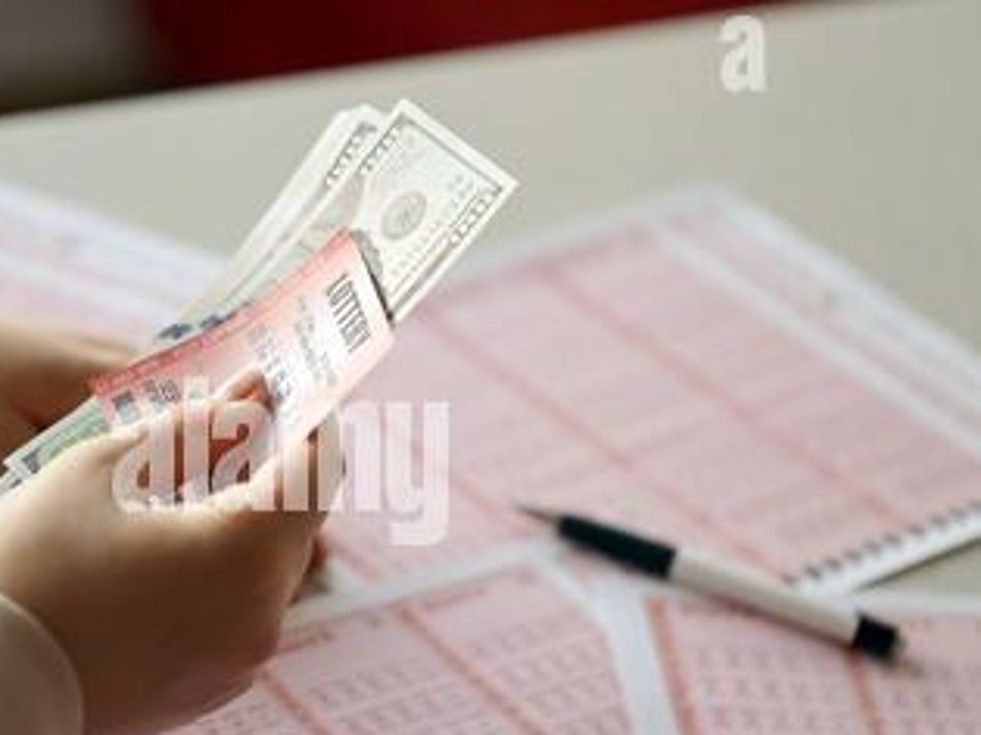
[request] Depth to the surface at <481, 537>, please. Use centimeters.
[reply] 99.9
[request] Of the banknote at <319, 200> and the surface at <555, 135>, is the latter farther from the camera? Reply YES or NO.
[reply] YES.
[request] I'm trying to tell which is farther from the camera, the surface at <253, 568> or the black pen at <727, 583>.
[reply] black pen at <727, 583>
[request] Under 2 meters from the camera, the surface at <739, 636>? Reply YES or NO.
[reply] YES.
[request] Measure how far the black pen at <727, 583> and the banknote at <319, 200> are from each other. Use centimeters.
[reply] 17.0
